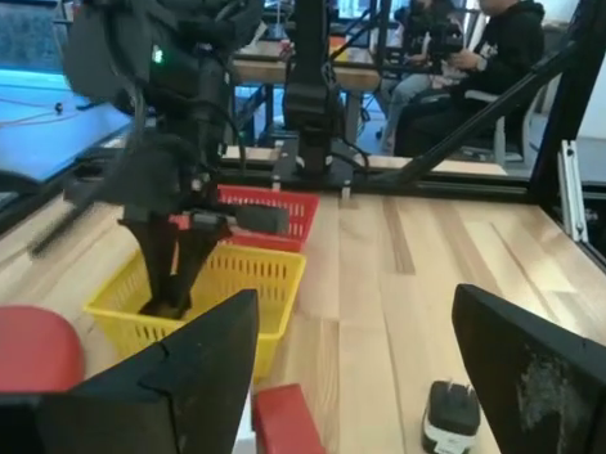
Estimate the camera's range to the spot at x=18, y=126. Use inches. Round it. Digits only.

153

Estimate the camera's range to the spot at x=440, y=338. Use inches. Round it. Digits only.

15

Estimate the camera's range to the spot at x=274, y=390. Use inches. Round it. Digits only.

12

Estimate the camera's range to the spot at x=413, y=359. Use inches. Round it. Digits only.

14

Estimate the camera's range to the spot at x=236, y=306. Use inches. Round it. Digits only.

4

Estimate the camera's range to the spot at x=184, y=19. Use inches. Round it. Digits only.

12

